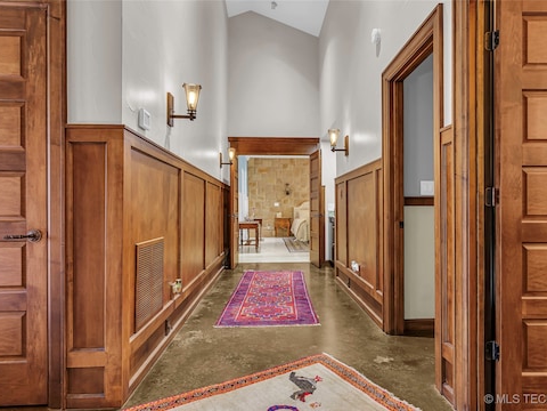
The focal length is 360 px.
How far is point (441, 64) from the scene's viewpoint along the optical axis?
197 centimetres

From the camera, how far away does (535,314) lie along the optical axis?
158cm

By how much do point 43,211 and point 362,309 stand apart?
109 inches

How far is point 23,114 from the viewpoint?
73.4 inches

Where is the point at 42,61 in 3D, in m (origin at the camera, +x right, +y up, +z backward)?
(-1.14, 0.72, -1.84)

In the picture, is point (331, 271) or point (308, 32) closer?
point (331, 271)

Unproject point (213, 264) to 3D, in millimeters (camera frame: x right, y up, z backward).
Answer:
(-773, -766, -4710)

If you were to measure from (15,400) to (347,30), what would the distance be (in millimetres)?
4571

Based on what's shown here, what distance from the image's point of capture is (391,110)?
9.31ft

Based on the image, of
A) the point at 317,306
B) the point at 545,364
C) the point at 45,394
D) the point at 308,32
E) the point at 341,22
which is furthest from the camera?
the point at 308,32

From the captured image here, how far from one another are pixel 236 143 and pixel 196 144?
9.41 feet

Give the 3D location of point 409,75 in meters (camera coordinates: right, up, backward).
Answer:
(1.13, 1.07, -2.89)

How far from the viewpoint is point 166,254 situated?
270cm

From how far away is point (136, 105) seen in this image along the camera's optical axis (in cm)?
208

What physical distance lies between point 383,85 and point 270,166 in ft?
29.1

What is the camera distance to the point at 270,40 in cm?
655

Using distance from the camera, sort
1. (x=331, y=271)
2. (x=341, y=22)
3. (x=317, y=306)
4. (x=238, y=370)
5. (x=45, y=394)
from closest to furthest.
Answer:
(x=45, y=394), (x=238, y=370), (x=317, y=306), (x=341, y=22), (x=331, y=271)

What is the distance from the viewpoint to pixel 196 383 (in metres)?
2.09

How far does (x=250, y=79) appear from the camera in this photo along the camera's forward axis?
652 centimetres

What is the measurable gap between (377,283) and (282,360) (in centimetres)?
119

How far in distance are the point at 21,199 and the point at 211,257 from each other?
9.46 feet

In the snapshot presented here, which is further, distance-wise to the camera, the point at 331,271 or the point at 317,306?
the point at 331,271
